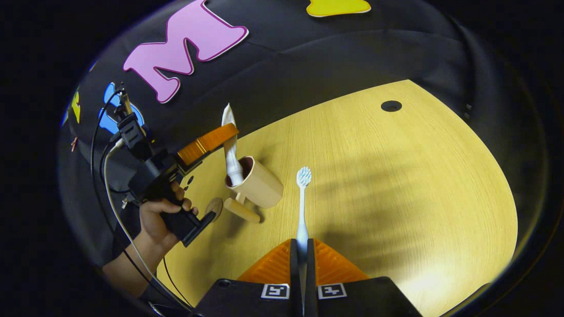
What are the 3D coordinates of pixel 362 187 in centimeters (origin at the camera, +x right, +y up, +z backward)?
(13.0, -5.4, -24.3)

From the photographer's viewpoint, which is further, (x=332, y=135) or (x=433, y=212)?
(x=332, y=135)

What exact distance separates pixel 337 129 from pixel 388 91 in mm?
219

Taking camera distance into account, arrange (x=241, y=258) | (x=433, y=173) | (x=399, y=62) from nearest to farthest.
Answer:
(x=433, y=173) < (x=241, y=258) < (x=399, y=62)

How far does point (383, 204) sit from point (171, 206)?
0.314 meters

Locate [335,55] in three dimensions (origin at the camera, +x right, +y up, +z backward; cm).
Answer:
(12.8, 30.5, -33.1)

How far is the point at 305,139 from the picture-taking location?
1.352 ft

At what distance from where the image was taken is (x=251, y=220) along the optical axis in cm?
27.9

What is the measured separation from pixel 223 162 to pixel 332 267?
573mm

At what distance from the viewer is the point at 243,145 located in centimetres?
58.8

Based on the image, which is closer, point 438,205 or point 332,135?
point 438,205

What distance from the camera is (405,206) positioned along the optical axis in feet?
0.587

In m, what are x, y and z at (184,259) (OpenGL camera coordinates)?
(-0.327, -0.351, -0.359)

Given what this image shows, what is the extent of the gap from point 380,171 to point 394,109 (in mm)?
205

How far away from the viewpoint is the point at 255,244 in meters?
0.280

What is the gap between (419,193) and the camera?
176mm

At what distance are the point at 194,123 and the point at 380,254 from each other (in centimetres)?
63.6

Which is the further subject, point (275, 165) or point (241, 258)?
point (275, 165)

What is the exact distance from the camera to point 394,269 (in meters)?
0.127

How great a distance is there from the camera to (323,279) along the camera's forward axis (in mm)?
67

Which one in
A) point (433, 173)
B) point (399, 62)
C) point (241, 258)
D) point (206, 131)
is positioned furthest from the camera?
point (206, 131)

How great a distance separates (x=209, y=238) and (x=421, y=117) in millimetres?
620

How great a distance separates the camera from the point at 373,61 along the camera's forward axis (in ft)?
1.061
